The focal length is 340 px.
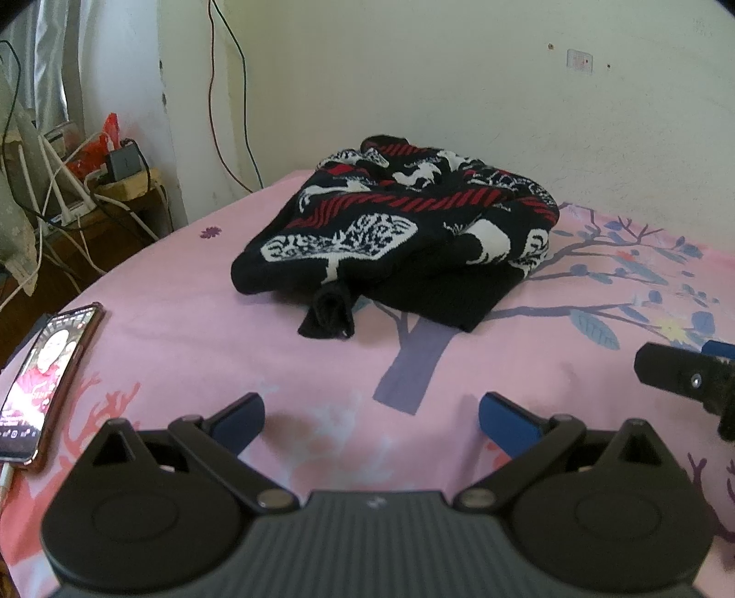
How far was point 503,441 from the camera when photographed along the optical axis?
0.384ft

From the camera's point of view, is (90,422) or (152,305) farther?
(152,305)

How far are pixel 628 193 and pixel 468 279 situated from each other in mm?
361

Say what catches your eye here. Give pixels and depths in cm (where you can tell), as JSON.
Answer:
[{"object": "pink bed sheet", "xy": [193, 295], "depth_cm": 25.8}, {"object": "phone", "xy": [41, 382]}, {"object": "small black knit sweater", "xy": [404, 230], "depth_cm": 21.6}, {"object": "wall", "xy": [459, 92], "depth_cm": 39.9}, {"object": "side table", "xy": [115, 193], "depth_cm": 43.4}]

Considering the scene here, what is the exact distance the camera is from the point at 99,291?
0.919 feet

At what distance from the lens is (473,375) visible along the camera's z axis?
18.4cm

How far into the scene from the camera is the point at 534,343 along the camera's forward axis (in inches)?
7.88

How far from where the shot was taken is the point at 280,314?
23.2cm

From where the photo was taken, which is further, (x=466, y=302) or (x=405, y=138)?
(x=405, y=138)

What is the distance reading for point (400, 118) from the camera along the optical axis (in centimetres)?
45.8

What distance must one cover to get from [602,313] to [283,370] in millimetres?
233

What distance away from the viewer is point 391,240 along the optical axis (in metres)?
0.210

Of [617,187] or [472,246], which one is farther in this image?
[617,187]

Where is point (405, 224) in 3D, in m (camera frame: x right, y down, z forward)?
(0.021, -0.061, 0.223)

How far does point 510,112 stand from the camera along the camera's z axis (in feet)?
1.266

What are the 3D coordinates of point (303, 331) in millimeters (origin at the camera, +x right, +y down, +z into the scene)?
(-45, 10, 212)

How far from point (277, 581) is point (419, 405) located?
0.134m

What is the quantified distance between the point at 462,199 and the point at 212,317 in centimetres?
20.8
